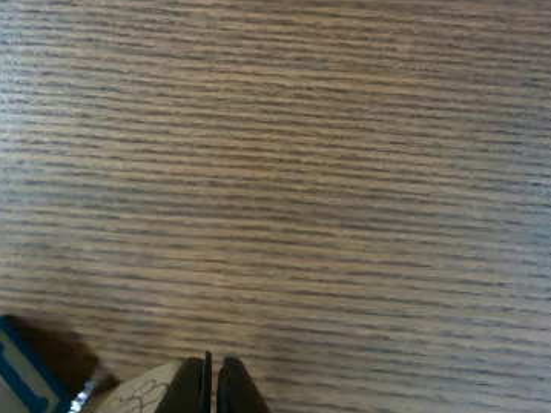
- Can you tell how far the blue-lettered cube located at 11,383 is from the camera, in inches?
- 4.1 in.
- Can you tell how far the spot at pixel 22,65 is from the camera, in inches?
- 4.1 in.
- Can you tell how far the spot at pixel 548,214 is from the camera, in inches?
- 4.7 in.
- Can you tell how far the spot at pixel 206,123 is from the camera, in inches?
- 4.3 in.
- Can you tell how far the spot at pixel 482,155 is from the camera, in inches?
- 4.5 in.
